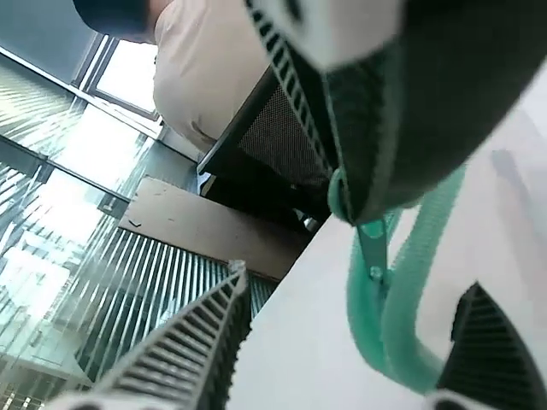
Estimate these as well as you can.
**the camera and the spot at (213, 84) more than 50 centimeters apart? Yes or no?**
Yes.

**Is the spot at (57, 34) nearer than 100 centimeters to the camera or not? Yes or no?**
No.

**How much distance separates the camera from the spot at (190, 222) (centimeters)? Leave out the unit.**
134

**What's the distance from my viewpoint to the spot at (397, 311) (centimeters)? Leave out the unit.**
13

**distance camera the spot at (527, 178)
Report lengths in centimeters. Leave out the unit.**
32

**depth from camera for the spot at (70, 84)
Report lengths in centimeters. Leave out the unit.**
215

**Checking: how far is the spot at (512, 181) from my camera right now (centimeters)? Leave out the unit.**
34

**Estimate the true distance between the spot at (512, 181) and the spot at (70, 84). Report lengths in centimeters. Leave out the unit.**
235

